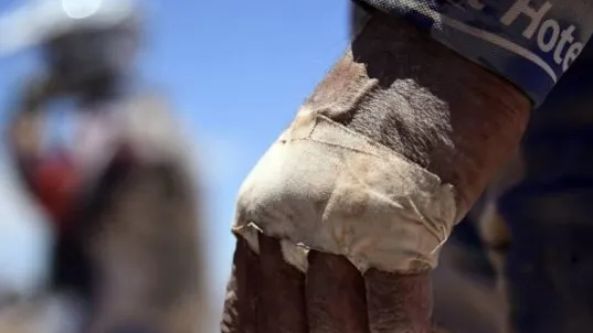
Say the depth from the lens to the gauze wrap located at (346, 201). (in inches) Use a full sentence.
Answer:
In camera coordinates, the gauze wrap located at (346, 201) has a depth of 24.1 in.
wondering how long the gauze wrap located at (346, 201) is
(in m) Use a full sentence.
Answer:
The longest measurement of the gauze wrap located at (346, 201) is around 0.090 m.
